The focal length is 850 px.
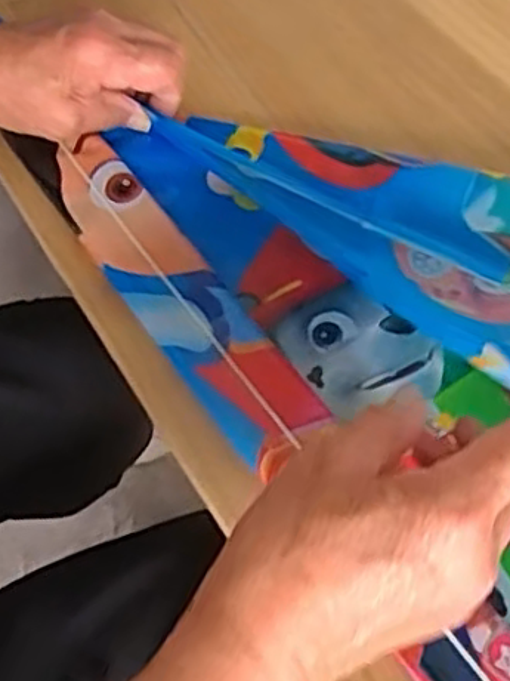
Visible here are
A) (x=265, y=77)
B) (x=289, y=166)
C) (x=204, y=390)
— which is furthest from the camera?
(x=265, y=77)

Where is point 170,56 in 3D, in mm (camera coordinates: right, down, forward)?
(-44, -149, 438)

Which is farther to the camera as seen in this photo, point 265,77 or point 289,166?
point 265,77

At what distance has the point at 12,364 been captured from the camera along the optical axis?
465 millimetres

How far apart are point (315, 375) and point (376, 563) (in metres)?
0.153

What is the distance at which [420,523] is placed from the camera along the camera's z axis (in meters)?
0.263

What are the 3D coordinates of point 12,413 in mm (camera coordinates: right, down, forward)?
(-126, 37, 450)

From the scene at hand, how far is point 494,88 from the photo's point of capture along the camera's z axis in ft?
1.588

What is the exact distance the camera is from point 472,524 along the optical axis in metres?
0.264

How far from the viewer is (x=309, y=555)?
265 mm

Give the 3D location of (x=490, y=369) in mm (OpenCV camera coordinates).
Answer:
(96, 11, 350)

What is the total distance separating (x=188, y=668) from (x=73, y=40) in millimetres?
298

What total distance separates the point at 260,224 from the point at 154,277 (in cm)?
6.6

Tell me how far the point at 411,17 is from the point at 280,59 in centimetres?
8.9

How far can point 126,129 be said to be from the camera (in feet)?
1.563

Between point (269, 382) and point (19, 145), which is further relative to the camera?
point (19, 145)

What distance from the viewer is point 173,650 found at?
0.261m

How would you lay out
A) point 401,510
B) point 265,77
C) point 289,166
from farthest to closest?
point 265,77 > point 289,166 > point 401,510

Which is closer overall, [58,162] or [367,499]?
[367,499]

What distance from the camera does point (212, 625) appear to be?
263 millimetres

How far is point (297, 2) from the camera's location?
1.708ft

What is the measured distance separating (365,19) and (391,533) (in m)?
0.356

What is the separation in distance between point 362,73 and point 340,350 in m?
0.181
